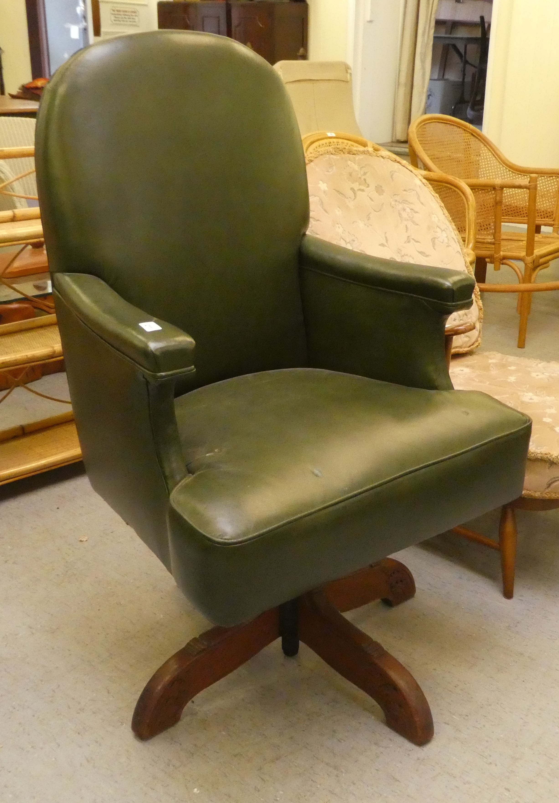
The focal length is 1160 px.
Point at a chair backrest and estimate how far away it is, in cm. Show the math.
Pixel: (180, 189)
Edges: (106, 42), (272, 368)
Apparent size = √((272 − 106)² + (368 − 42)²) = 366 px
Real size ≈ 58.5 cm
Depth = focal length × real size ÷ apparent size = 1160 × 58.5 ÷ 366 = 185.4 cm
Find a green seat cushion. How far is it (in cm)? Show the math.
Pixel: (326, 478)
Edges: (172, 519), (529, 423)
Apparent size = √((529 − 172)² + (519 − 423)²) = 370 px
Real size ≈ 51.7 cm
Depth = focal length × real size ÷ apparent size = 1160 × 51.7 ÷ 370 = 162.1 cm
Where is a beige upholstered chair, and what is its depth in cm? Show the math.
Pixel: (385, 214)
Edges: (310, 135), (481, 316)
Apparent size = √((481 − 310)² + (316 − 135)²) = 249 px
Real size ≈ 49.3 cm
Depth = focal length × real size ÷ apparent size = 1160 × 49.3 ÷ 249 = 229.7 cm
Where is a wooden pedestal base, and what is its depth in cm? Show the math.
Pixel: (310, 630)
Edges: (149, 681), (414, 592)
Apparent size = √((414 − 149)² + (681 − 592)²) = 280 px
Real size ≈ 43.1 cm
Depth = focal length × real size ÷ apparent size = 1160 × 43.1 ÷ 280 = 178.6 cm
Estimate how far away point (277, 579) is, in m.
1.52
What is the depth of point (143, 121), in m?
1.80
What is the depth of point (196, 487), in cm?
155.9
